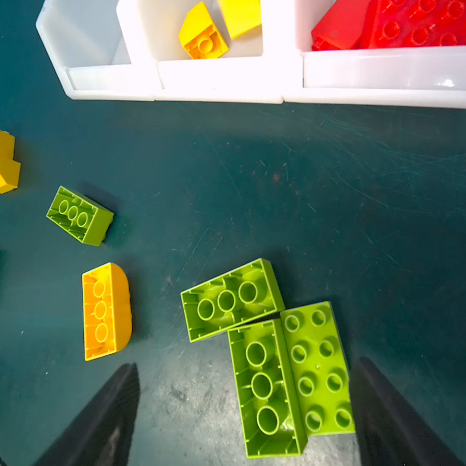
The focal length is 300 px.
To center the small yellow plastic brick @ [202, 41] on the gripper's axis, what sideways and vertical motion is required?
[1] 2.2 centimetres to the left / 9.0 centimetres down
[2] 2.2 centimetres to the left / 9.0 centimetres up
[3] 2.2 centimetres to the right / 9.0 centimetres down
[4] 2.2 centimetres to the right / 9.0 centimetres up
[2] 2.2 centimetres to the left / 9.0 centimetres up
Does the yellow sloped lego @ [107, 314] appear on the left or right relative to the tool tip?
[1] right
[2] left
[2] left
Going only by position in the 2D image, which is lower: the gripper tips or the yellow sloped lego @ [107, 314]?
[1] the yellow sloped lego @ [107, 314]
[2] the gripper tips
[2] the gripper tips
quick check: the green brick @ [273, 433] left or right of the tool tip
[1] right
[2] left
[1] right
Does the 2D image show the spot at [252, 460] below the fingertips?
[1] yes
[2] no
[1] yes
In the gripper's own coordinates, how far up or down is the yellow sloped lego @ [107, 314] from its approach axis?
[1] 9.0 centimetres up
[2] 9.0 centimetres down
[2] 9.0 centimetres down
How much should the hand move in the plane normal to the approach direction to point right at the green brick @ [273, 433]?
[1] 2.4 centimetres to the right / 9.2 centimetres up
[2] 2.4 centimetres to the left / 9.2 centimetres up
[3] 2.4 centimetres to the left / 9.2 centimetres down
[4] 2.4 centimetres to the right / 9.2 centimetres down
[4] 2.4 centimetres to the right / 9.2 centimetres down
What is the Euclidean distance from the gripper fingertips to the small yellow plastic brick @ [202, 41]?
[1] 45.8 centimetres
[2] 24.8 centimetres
[2] 24.8 centimetres
